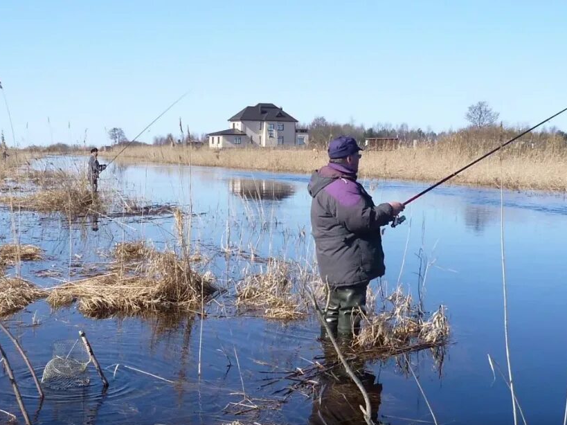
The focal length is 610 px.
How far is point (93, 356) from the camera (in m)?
3.664
